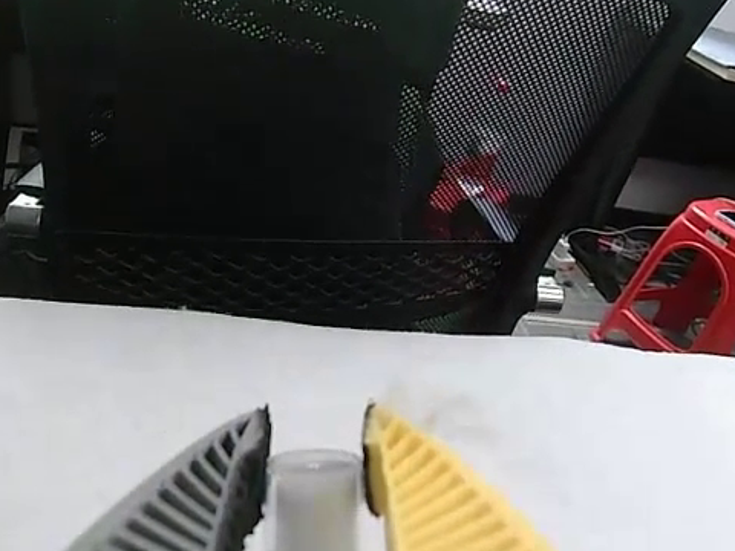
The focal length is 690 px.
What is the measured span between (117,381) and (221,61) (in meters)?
0.23

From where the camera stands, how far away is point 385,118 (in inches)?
19.60

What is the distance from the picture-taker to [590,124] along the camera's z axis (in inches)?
20.89

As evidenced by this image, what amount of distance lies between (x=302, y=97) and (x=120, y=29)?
123mm

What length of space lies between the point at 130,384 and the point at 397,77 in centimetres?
27.4

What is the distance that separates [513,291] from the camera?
0.61 metres

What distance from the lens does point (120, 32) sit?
425mm

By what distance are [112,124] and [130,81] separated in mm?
34

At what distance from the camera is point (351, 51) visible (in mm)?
461

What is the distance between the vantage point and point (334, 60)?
0.46 metres

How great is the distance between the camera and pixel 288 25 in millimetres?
443

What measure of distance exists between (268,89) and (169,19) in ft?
0.25

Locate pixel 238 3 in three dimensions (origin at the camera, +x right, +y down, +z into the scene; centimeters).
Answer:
(-8.0, -16.8, 42.9)

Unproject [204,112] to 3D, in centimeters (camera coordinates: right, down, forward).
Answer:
(-11.1, -11.1, 47.0)

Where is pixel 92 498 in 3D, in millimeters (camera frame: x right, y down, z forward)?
(-113, 92, 279)

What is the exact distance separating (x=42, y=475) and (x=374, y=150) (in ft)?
1.05

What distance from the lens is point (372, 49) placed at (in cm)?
46.3

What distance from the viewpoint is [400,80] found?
1.573ft
